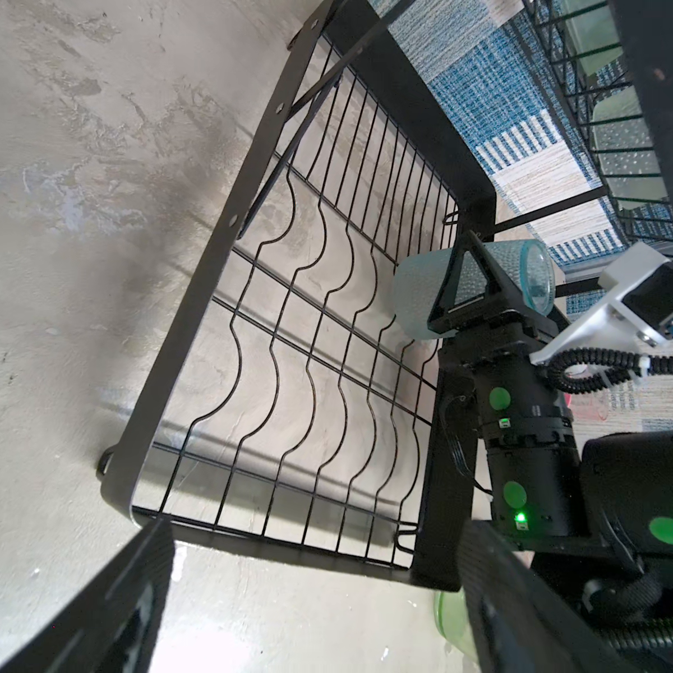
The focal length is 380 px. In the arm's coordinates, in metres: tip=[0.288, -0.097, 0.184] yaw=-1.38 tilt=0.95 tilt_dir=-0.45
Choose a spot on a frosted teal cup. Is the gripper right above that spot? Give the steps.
Frosted teal cup: pixel (411, 291)
Where the gripper would land: (121, 478)
Error right in the image ≈ 0.212 m
Error up in the image ≈ 0.138 m
Image right, in the arm's axes = (cos(yaw), sin(yaw)) = (cos(-1.38), sin(-1.38)) = (0.190, -0.982)
Image up, in the arm's axes = (-sin(yaw), cos(yaw)) = (0.982, 0.190)
Move = error right · image right + error up · image up = 0.212 · (0.190, -0.982) + 0.138 · (0.982, 0.190) = (0.176, -0.182) m
Target = tip + move = (0.288, -0.097) + (0.176, -0.182) = (0.464, -0.279) m
Distance to move = √(0.176² + (-0.182)²) = 0.253 m
Lined up (within 0.02 m)? 0.253 ≥ 0.02, so no
